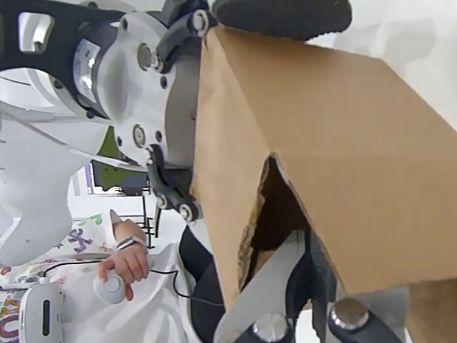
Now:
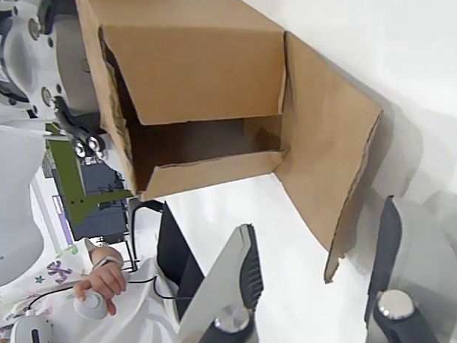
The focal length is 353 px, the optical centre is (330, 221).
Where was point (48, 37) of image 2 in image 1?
[162, 75]
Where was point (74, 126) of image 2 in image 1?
[167, 186]
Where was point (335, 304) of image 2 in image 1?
out of view
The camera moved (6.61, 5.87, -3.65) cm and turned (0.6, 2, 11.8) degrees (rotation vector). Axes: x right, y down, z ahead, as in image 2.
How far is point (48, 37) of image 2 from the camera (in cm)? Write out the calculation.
In image 1: (162, 75)
Lens distortion: too large to triangulate
Estimated depth ≈ 19.2 cm
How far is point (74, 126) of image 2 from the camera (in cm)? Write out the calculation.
In image 1: (167, 186)
Lens distortion: too large to triangulate
Estimated depth ≈ 21.5 cm
